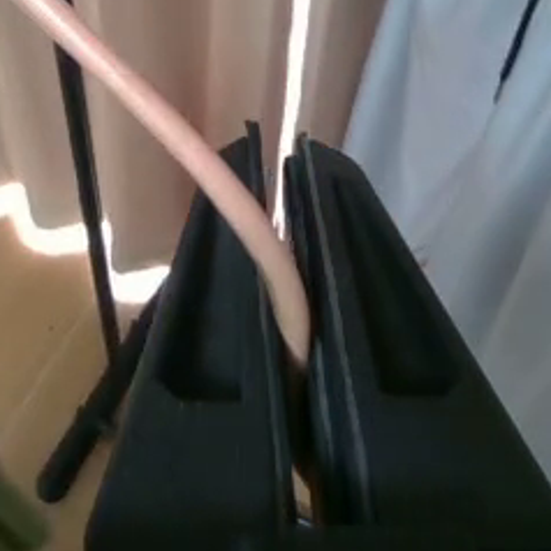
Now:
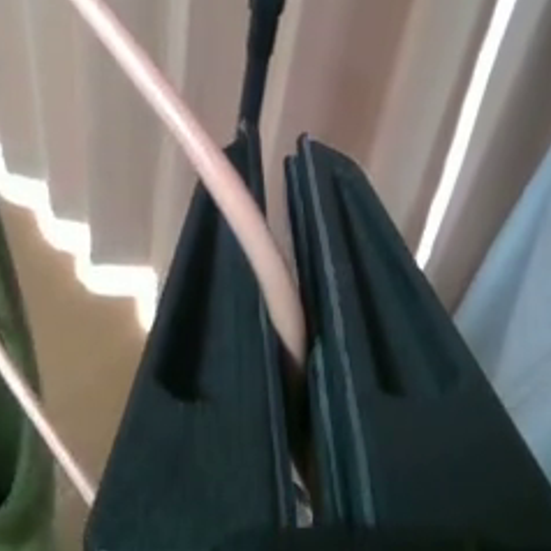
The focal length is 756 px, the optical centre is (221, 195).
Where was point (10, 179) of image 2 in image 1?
out of view
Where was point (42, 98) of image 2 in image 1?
out of view
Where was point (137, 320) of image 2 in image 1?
[14, 242]
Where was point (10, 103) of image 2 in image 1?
out of view
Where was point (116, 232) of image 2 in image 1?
out of view
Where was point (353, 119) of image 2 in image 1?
out of view
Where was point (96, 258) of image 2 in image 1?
out of view
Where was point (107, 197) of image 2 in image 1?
out of view
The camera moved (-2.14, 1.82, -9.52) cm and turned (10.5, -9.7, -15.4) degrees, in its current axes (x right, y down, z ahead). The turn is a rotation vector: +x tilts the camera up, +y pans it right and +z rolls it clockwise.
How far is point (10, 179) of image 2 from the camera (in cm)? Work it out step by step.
In image 1: out of view, so can't triangulate
Depth ≈ 147.4 cm
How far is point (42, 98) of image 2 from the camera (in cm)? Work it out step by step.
In image 1: out of view, so can't triangulate
Depth ≈ 128.7 cm
